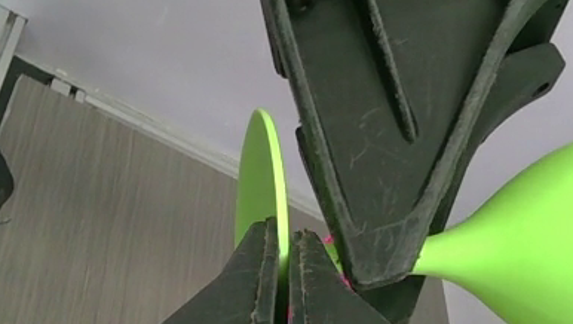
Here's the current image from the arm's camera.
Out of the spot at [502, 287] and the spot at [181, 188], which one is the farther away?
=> The spot at [181, 188]
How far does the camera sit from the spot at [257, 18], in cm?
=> Roughly 72.9 centimeters
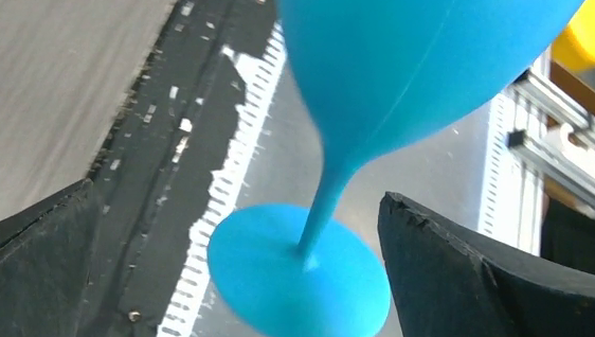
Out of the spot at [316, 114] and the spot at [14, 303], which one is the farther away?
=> The spot at [316, 114]
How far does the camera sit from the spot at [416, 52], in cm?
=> Roughly 9.9 centimeters
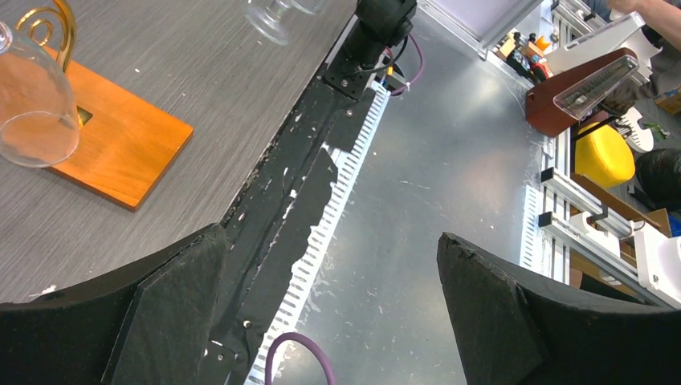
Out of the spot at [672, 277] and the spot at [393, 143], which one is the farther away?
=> The spot at [672, 277]
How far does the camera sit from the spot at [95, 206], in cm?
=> Roughly 36.9 centimeters
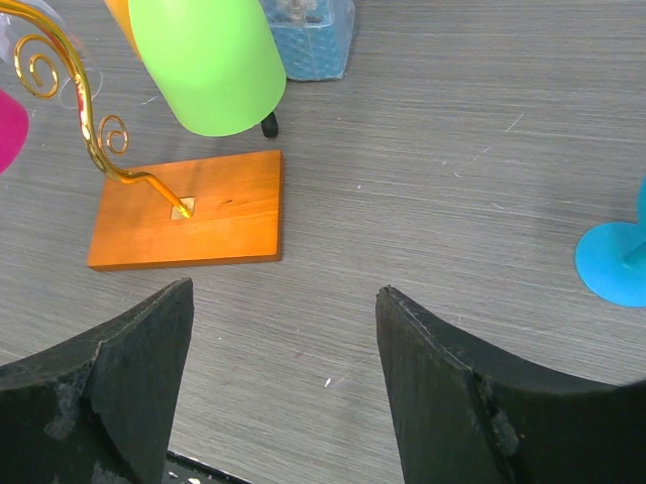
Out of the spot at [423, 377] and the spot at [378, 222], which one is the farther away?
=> The spot at [378, 222]
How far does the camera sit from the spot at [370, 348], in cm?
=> Roughly 38.8 centimeters
